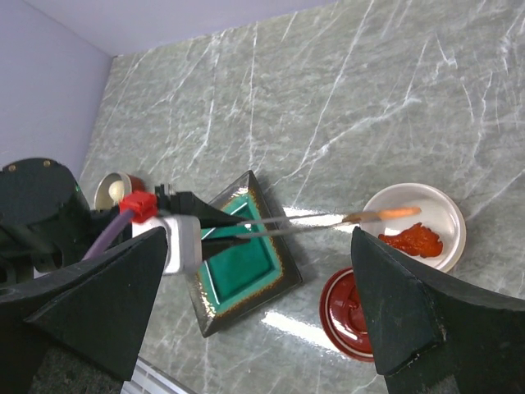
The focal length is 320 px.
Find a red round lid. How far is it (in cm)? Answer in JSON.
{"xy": [341, 315], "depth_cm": 43.0}
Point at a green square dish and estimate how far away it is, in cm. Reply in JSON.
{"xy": [252, 272], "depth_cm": 51.6}
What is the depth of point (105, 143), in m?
0.873
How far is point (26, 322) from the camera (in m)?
0.065
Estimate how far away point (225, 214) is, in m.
0.355
